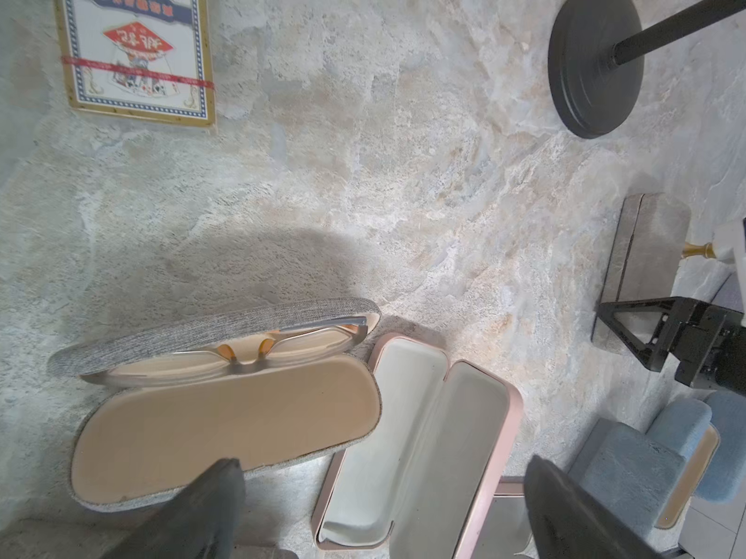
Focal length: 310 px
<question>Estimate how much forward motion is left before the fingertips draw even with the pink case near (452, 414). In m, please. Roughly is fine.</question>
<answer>Close to 0.11 m.</answer>
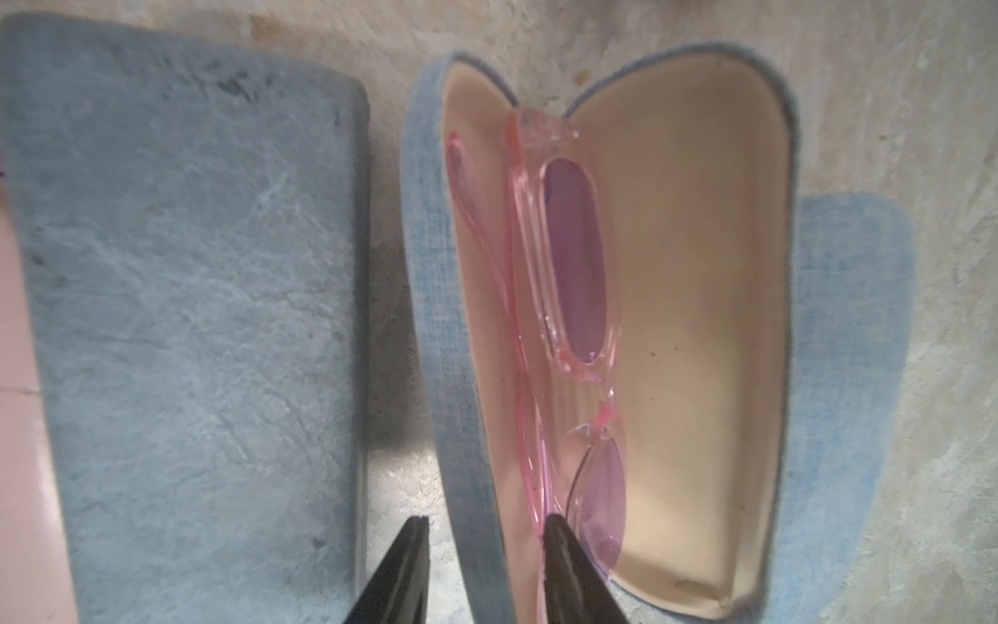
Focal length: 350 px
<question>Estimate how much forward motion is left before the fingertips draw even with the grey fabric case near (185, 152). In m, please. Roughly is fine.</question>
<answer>Close to 0.02 m.</answer>
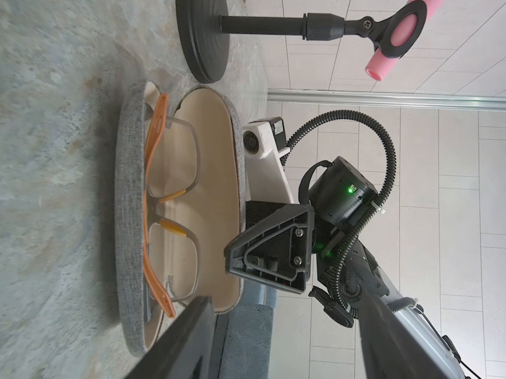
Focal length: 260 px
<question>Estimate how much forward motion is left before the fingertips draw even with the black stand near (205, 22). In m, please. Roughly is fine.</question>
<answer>Close to 0.21 m.</answer>
